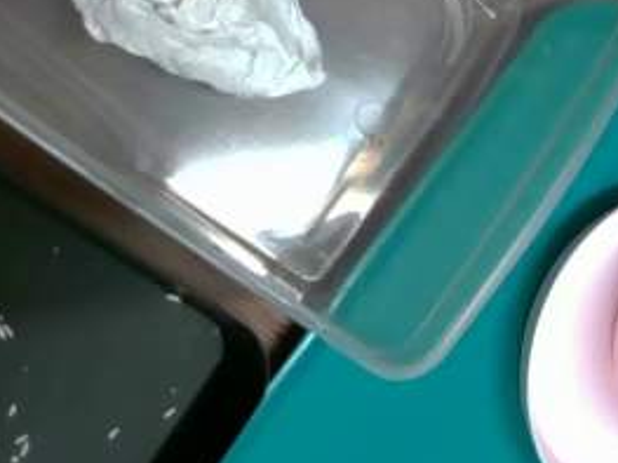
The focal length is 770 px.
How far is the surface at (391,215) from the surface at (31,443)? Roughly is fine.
0.18m

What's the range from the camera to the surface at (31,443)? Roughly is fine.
0.32m

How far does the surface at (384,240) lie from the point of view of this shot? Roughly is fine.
0.35m

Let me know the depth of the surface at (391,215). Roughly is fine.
0.35m

